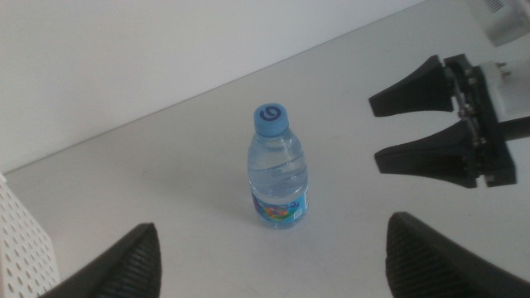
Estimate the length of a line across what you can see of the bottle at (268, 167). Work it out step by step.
Actual span: about 5.9 cm
Edges: (248, 170), (304, 162)
Apparent span = sqrt((304 - 248)^2 + (170 - 162)^2) = 57 px
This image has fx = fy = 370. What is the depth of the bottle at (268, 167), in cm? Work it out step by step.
Depth = focal length * actual span / apparent span = 370 * 5.9 / 57 = 38.3 cm
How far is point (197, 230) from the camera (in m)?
0.459
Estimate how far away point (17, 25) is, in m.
0.444
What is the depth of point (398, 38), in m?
0.679
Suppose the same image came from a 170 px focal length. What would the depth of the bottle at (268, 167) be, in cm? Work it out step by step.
Depth = focal length * actual span / apparent span = 170 * 5.9 / 57 = 17.6 cm
